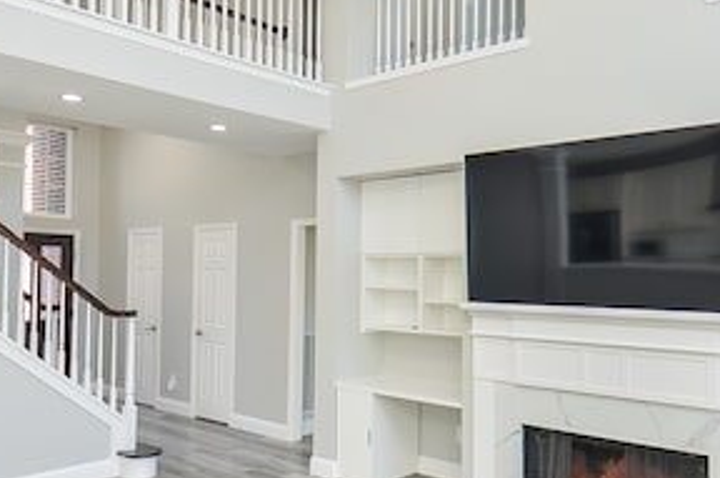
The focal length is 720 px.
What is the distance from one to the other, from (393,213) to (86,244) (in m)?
5.28

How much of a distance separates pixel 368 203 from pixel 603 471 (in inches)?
105

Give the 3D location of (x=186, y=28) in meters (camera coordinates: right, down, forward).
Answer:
(-1.13, -1.36, 4.77)

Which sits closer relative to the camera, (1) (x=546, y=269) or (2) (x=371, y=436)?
(1) (x=546, y=269)

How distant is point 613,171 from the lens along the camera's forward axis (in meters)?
4.02

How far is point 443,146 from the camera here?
198 inches

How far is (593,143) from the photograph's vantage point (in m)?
4.10

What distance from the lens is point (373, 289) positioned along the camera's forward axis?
5.73 metres

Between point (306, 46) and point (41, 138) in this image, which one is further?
point (41, 138)

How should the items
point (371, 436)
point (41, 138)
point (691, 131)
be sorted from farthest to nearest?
1. point (41, 138)
2. point (371, 436)
3. point (691, 131)

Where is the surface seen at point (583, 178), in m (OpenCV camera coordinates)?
(1.28, -0.34, 4.15)

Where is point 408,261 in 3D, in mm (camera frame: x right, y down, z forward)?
(387, 183, 5670)

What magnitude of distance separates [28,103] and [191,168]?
10.2 feet

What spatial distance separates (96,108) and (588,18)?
329 cm

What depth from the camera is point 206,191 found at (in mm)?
7877

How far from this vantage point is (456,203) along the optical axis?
17.2 feet

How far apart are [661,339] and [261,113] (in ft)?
10.1

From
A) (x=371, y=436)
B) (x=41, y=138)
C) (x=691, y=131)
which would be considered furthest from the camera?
(x=41, y=138)

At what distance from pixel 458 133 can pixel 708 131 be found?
169 cm

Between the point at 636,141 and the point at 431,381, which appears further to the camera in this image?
the point at 431,381

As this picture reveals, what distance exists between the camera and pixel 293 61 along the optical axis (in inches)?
222

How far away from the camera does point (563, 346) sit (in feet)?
14.0

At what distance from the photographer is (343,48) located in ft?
18.8
